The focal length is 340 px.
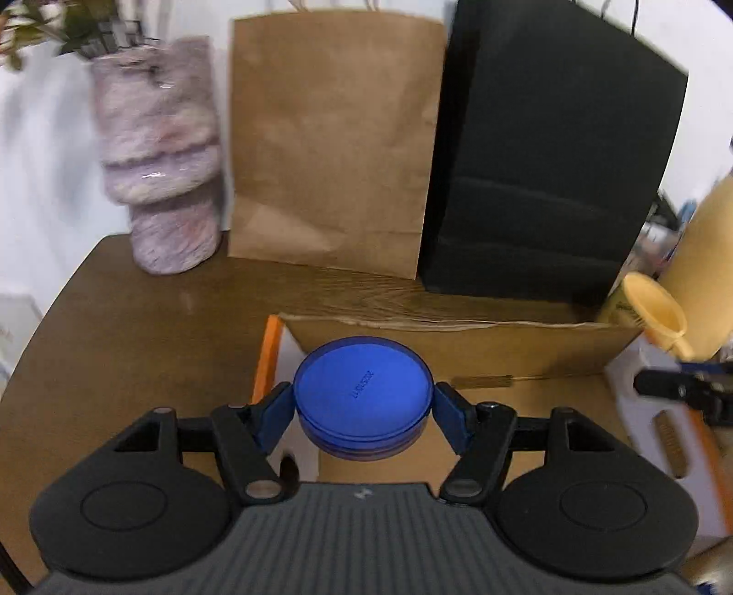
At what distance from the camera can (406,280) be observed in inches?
14.08

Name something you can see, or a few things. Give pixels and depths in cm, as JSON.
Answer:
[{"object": "black paper bag", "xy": [549, 174], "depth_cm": 26.6}, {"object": "pinkish vase", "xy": [160, 159], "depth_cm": 23.6}, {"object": "brown paper bag", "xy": [335, 137], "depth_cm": 28.3}, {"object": "open cardboard box", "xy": [458, 341], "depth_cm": 23.9}, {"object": "round blue lidded container", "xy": [363, 394], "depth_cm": 13.2}, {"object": "table", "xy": [137, 329], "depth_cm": 26.8}]

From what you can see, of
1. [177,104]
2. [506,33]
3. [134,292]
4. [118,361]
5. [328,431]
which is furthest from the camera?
[134,292]

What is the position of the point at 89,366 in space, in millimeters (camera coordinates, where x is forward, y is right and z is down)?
(230, -247, 55)

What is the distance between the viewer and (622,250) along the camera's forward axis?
31.7 centimetres

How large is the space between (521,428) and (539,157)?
10.25 inches

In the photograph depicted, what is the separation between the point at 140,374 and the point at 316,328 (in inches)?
6.42

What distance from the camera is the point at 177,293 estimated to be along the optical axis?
0.309 metres

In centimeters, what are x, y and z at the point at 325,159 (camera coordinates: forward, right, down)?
(29.5, -3.6, -13.6)

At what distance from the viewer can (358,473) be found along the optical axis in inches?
8.09

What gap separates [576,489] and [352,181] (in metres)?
0.301

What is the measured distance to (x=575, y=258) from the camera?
326mm

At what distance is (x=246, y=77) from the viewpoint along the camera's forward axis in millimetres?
257

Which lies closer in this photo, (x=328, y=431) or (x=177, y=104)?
(x=328, y=431)

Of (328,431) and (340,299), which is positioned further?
(340,299)

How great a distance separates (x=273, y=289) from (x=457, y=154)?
0.694 ft

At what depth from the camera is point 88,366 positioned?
22.9 cm

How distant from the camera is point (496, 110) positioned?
0.232 m
